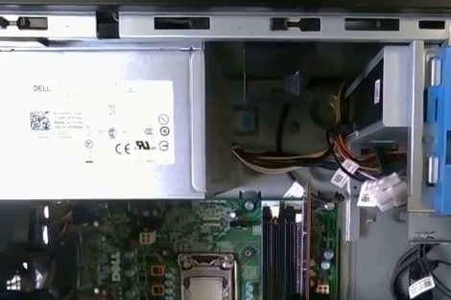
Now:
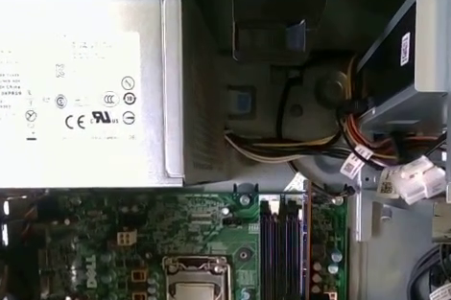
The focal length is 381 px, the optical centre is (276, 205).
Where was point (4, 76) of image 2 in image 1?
[69, 114]
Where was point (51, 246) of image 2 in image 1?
[82, 245]
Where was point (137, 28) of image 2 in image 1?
[171, 77]
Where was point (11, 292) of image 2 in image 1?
[55, 283]
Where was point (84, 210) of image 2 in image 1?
[110, 213]
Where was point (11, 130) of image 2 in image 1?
[74, 155]
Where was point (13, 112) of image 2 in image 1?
[76, 141]
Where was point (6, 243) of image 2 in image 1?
[46, 242]
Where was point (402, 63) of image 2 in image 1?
[375, 102]
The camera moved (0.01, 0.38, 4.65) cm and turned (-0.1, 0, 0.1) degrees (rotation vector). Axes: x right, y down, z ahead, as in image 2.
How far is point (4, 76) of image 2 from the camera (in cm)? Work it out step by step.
Same point in image 1: (69, 114)
Lens distortion: too large to triangulate
Depth by eye ≈ 14.8 cm
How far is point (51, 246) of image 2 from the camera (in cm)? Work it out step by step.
Same point in image 1: (82, 245)
Lens distortion: small
With the camera's turn undone = (82, 245) rotated by (0.1, 0, -0.1) degrees = (82, 245)
Parallax in x = 82 - 51 = 31 px
Pixels from centre = 82 - 276 = -194 px
Depth = (focal length · move right - pixels from centre · move ahead) / parallax = (381 · 0.01 - (-194) · 4.65) / 31 = (3.81 - (-902.1)) / 31 = 905.91 / 31 = 29.2 cm
